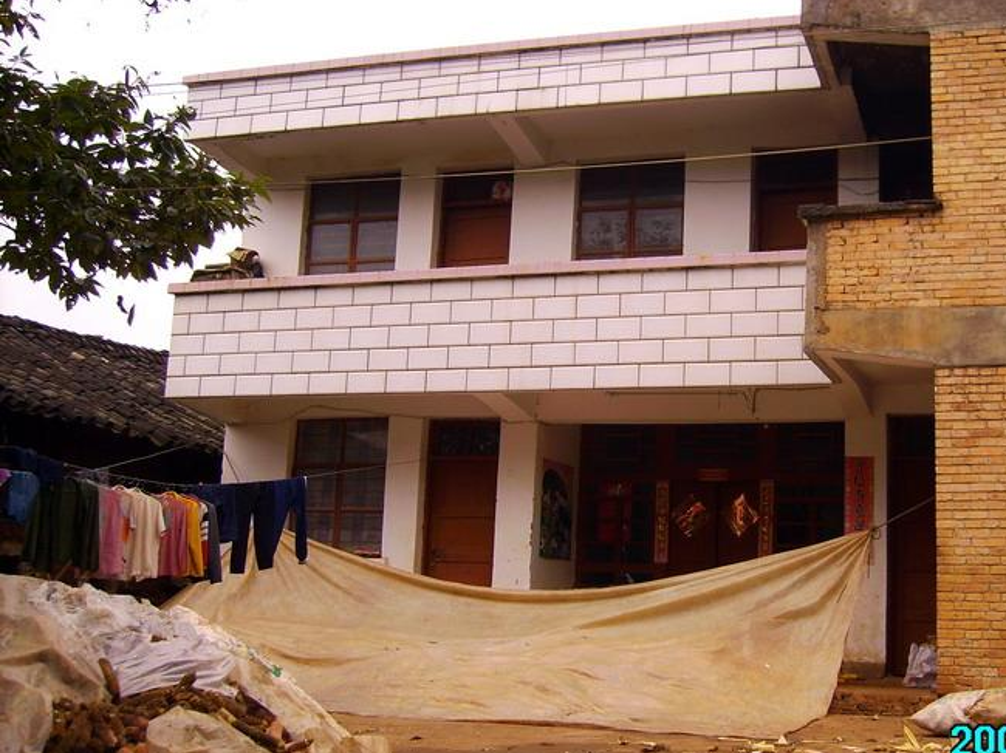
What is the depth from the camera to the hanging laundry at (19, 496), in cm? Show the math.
Opposite edges: (21, 470), (21, 522)
Physical size across the line of sight ≈ 29.8 cm
Size in pixels = 522 − 470 = 52 px
Focal length ≈ 1250 px
Depth = focal length × physical size ÷ size in pixels = 1250 × 29.8 ÷ 52 = 716.3 cm
